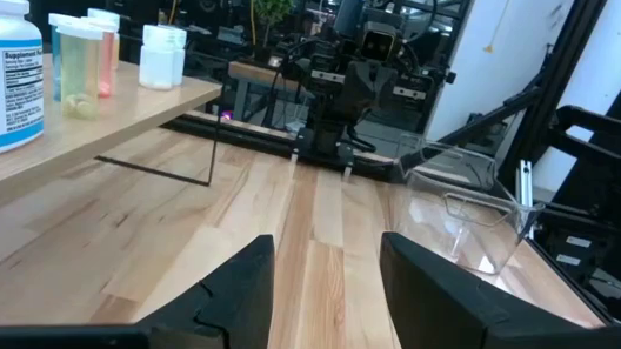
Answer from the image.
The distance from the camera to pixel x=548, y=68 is 684mm.
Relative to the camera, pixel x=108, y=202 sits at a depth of 442mm.
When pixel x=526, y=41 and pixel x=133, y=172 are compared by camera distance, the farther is pixel x=526, y=41.
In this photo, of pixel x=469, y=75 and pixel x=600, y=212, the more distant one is pixel x=469, y=75.
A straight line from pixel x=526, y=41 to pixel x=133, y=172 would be 3252mm long.
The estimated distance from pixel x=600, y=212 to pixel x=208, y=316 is 962mm.
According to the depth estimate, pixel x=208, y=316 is 60mm from the camera.
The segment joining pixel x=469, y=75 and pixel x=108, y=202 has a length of 3132mm.
